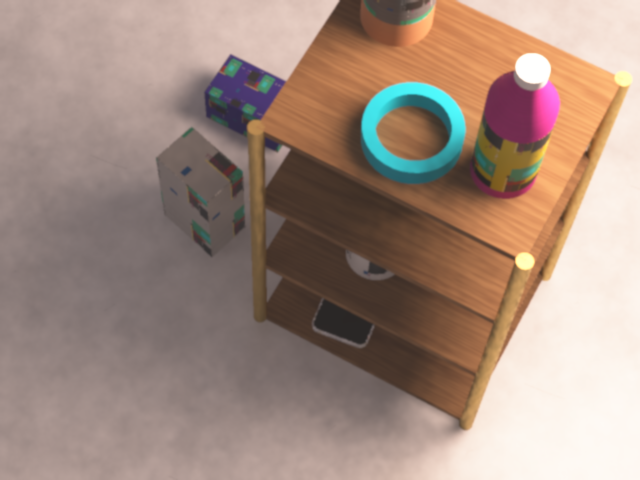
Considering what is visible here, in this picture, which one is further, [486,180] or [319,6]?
[319,6]

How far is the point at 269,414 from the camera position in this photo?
6.265 ft

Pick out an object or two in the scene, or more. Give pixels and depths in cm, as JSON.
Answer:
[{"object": "box", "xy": [201, 191], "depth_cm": 186.0}, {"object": "bottle", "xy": [515, 129], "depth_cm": 136.7}]

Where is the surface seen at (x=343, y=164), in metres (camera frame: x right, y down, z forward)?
(0.023, -0.075, 1.500)

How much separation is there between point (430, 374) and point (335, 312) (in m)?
0.146

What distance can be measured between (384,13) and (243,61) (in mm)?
565

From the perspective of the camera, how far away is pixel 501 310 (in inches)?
61.43

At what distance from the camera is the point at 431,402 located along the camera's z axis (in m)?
1.912

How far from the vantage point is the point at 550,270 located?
6.456 feet

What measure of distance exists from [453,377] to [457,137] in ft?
1.704

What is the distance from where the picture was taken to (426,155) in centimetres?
150.7

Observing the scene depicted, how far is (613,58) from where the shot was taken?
2.150 m

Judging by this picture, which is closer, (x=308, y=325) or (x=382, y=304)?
(x=382, y=304)

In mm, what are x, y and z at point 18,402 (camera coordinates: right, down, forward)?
(-381, 206, 1907)

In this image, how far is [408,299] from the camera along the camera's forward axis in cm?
179.4

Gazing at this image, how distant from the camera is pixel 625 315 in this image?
1.981 meters

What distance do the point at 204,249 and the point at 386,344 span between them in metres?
0.274
